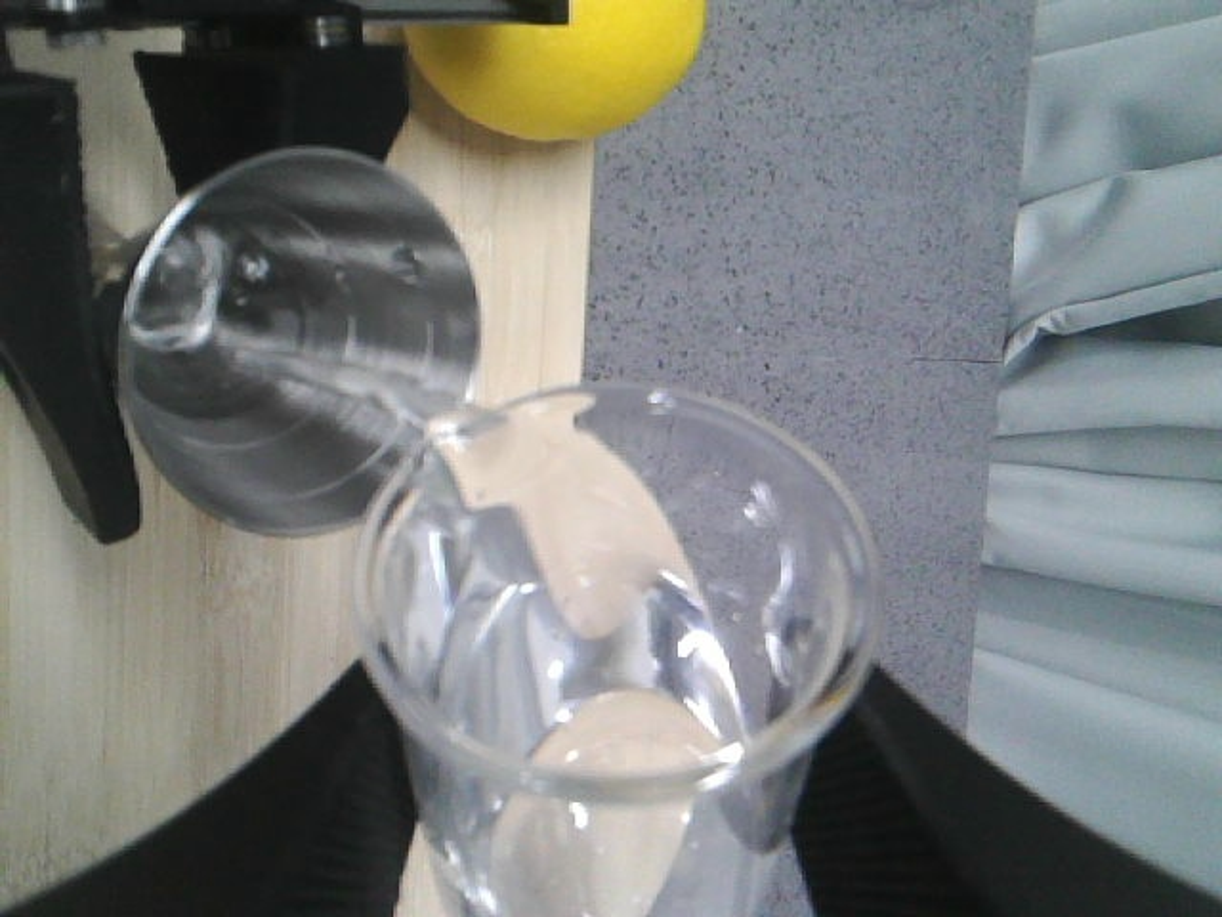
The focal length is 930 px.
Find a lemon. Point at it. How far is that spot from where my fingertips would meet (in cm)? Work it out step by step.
Where the fingertips would meet: at (623, 692), depth ≈ 11.7 cm
Lemon: at (583, 77), depth ≈ 21.1 cm
Forward = object depth - fingertip depth = 21.1 - 11.7 = 9.4 cm
Right of the fingertips ≈ -0.9 cm
Down from the fingertips ≈ -11.3 cm
Straight-line distance = √(forward² + right² + down²) = √(9.4² + (-0.9)² + (-11.3)²) = 14.7 cm
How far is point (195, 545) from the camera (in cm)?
22.0
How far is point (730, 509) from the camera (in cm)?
11.1
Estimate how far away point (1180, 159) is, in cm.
47.1
